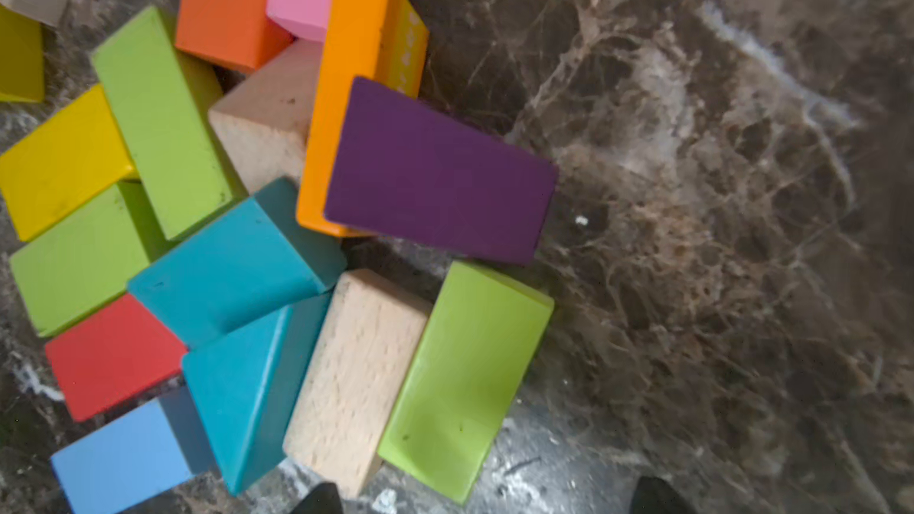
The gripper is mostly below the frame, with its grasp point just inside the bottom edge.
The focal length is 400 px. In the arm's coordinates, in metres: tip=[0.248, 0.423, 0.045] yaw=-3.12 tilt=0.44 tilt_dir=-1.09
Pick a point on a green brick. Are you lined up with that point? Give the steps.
Green brick: pixel (463, 379)
Where the gripper would land: (512, 439)
Offset right in the image: about -0.012 m
Offset up in the image: about 0.022 m
Image right, in the arm's axes = (cos(yaw), sin(yaw)) = (cos(-3.12), sin(-3.12)) = (-1.000, -0.022)
Image up, in the arm's axes = (-sin(yaw), cos(yaw)) = (0.022, -1.000)
Move = offset right * image right + offset up * image up = -0.012 * (-1.000, -0.022) + 0.022 * (0.022, -1.000) = (0.012, -0.022) m
Goal = tip + move = (0.248, 0.423) + (0.012, -0.022) = (0.260, 0.401) m
Distance to move = sqrt(0.012^2 + (-0.022)^2) = 0.025 m
Lined up (within 0.02 m)? 0.025 >= 0.02, so no
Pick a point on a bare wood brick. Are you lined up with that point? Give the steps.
Bare wood brick: pixel (354, 376)
Where the gripper would land: (512, 439)
Offset right in the image: about -0.046 m
Offset up in the image: about 0.020 m
Image right, in the arm's axes = (cos(yaw), sin(yaw)) = (cos(-3.12), sin(-3.12)) = (-1.000, -0.022)
Image up, in the arm's axes = (-sin(yaw), cos(yaw)) = (0.022, -1.000)
Move = offset right * image right + offset up * image up = -0.046 * (-1.000, -0.022) + 0.020 * (0.022, -1.000) = (0.046, -0.019) m
Goal = tip + move = (0.248, 0.423) + (0.046, -0.019) = (0.294, 0.404) m
Distance to move = sqrt(0.046^2 + (-0.019)^2) = 0.050 m
Lined up (within 0.02 m)? 0.050 >= 0.02, so no
